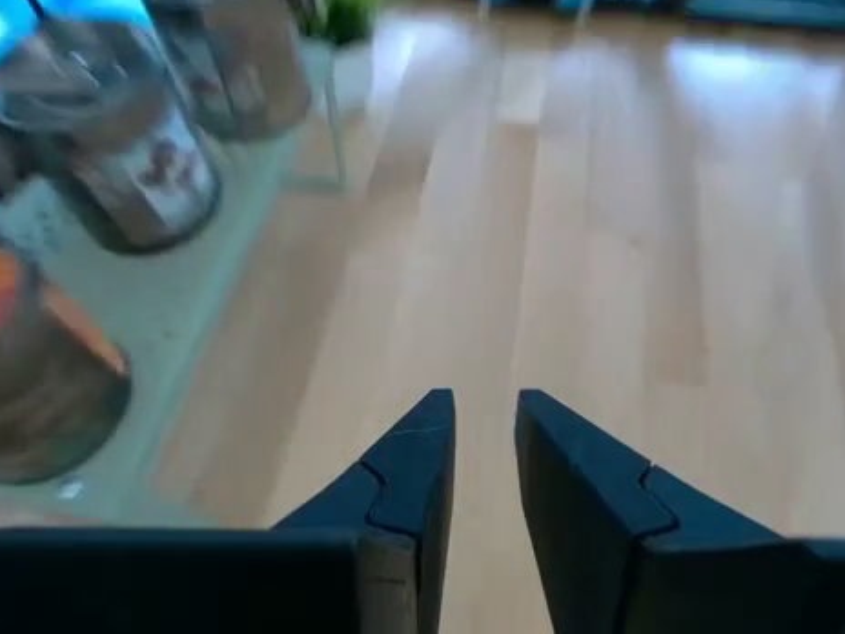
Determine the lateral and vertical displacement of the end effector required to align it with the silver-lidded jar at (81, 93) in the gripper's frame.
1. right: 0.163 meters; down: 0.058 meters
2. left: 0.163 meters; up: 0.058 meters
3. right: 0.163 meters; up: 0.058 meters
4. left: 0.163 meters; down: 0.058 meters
2
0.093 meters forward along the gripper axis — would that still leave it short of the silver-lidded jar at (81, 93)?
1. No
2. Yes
2
